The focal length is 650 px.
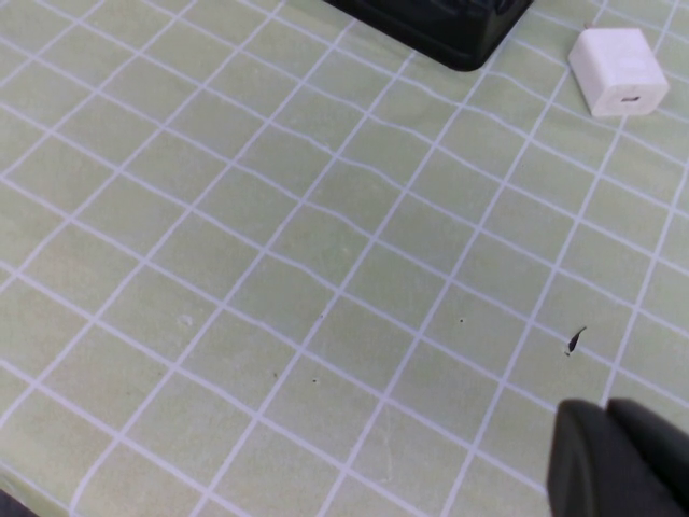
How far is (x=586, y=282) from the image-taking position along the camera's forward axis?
0.370 m

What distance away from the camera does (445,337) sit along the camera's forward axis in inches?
13.45

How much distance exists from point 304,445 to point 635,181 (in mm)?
267

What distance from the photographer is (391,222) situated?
14.73 inches

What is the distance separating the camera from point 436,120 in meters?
0.418

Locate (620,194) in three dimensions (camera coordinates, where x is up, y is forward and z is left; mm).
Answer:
(48, 406, -172)

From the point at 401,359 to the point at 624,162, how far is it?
0.208 metres

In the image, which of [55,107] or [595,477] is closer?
[595,477]

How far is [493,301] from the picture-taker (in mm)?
356

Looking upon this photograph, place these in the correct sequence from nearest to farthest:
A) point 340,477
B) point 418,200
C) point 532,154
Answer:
point 340,477
point 418,200
point 532,154

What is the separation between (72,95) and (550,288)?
0.299 metres

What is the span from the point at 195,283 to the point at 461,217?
157 mm

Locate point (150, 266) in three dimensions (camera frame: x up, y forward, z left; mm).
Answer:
(3, 341, 100)

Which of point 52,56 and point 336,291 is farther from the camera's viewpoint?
point 52,56

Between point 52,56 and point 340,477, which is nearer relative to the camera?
point 340,477

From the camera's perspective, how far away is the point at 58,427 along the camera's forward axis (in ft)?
0.970

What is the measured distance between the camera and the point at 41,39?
1.342 feet

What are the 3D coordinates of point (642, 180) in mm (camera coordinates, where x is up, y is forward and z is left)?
(58, 414, -188)

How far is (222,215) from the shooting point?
36.2cm

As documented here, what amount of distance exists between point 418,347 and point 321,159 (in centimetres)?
12.9

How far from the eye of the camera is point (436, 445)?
12.32 inches

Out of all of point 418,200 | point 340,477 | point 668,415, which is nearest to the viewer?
point 340,477

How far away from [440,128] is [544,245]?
0.099 meters
